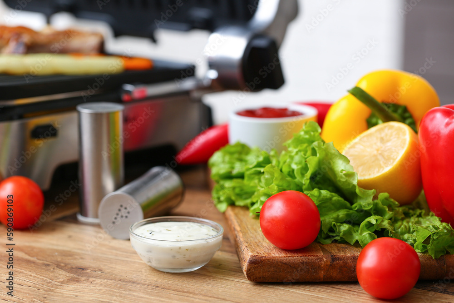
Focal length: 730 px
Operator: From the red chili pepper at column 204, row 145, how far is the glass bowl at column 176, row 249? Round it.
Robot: 9 inches
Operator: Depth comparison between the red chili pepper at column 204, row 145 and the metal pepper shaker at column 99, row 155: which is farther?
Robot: the red chili pepper
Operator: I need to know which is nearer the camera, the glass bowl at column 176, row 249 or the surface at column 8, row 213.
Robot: the glass bowl at column 176, row 249
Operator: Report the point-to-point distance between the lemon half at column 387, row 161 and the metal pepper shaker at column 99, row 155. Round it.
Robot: 9 inches
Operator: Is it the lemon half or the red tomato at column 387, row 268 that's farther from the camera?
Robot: the lemon half
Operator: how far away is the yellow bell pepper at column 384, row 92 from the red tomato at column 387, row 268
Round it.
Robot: 7 inches
